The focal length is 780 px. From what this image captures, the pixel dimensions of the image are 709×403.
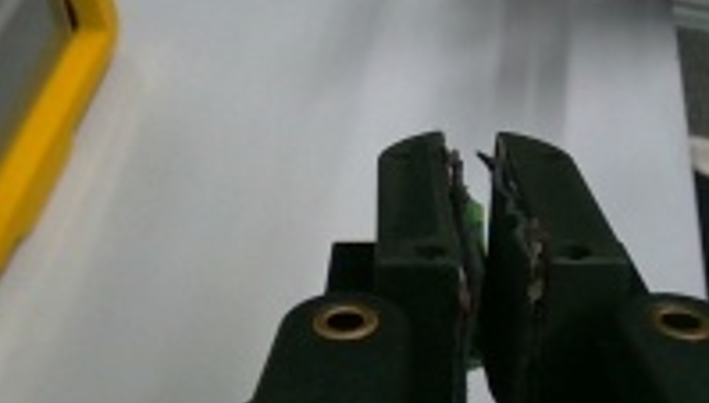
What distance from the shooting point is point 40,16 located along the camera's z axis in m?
0.36

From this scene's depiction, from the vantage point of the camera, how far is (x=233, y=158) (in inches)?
15.29

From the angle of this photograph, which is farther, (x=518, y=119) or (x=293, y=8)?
(x=293, y=8)

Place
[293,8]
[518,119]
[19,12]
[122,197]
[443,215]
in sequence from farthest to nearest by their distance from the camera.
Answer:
[293,8]
[518,119]
[122,197]
[19,12]
[443,215]

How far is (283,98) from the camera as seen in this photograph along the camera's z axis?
0.41m

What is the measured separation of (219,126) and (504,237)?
323 millimetres

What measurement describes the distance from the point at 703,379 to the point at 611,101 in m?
0.38

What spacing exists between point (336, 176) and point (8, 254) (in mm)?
152

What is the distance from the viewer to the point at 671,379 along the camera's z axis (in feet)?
0.21

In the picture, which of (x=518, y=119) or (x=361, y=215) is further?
(x=518, y=119)

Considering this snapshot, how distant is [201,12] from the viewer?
1.470ft

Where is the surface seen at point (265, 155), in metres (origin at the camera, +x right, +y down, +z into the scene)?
(-0.044, -0.023, 0.390)

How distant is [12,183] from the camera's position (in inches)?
13.61

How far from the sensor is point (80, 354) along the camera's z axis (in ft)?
1.07

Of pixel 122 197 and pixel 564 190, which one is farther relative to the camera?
pixel 122 197

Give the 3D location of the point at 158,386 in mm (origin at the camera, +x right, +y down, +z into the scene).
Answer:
(-79, 75, 320)

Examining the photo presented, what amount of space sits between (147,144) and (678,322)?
347mm

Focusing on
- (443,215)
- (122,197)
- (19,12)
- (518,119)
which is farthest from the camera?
(518,119)

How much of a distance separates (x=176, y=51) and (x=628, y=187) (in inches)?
9.92

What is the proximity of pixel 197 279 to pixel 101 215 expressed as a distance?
58 mm

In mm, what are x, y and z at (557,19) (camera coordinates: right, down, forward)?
(122, -109, 455)

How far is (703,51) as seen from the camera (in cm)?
143.0

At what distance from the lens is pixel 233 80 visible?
419 millimetres
